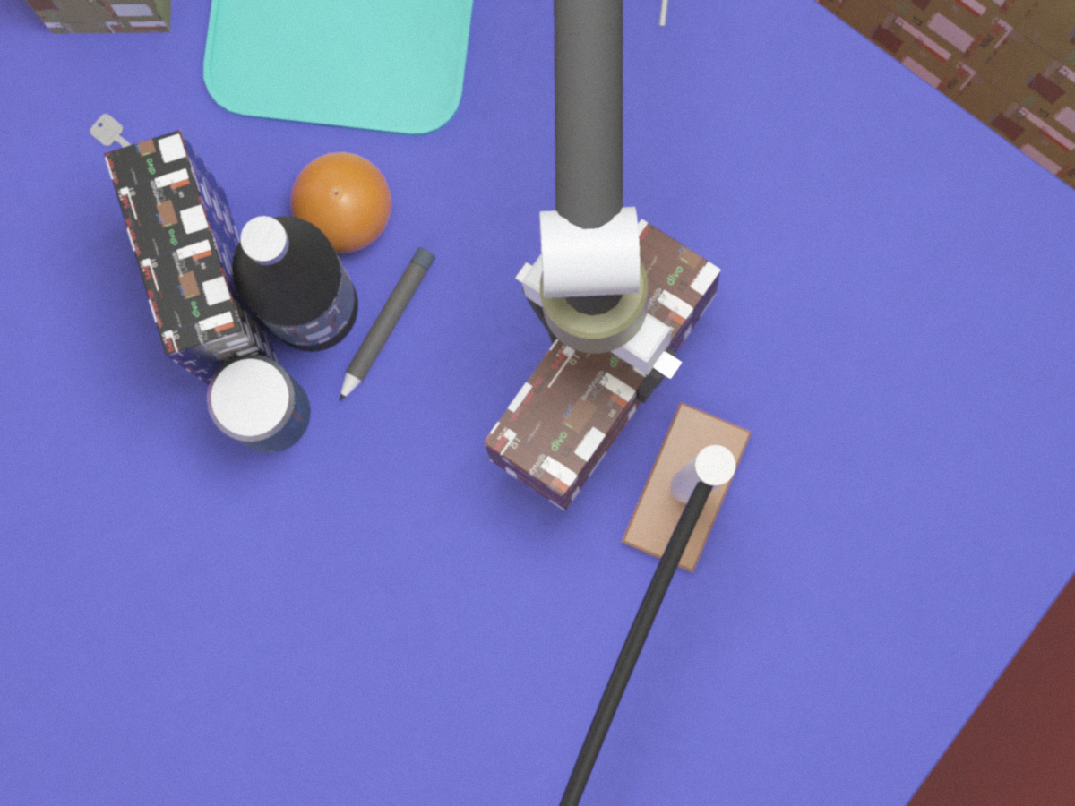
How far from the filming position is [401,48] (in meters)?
1.652

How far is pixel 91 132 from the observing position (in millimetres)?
1643

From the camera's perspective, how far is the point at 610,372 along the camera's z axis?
148.0cm

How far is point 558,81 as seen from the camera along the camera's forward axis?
1212 mm

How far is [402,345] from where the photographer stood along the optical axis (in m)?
1.630

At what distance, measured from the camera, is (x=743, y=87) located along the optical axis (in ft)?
5.423

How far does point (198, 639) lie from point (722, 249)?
0.531 m

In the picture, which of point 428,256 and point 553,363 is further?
point 428,256

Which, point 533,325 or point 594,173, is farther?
point 533,325

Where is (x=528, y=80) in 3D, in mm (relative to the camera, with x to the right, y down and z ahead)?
(-8, -267, 1653)

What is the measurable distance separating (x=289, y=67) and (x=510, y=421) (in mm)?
386

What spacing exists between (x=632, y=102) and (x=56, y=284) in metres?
0.496

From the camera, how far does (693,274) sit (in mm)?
1494

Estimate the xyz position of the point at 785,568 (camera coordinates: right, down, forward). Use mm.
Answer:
(200, 134, 1613)

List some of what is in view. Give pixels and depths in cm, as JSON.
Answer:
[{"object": "bottle", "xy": [295, 282], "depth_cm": 140.8}]

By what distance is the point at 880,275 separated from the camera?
1.637 metres

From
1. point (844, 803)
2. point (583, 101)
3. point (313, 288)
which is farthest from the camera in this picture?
point (844, 803)

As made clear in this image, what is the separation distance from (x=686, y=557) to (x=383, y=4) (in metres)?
0.520
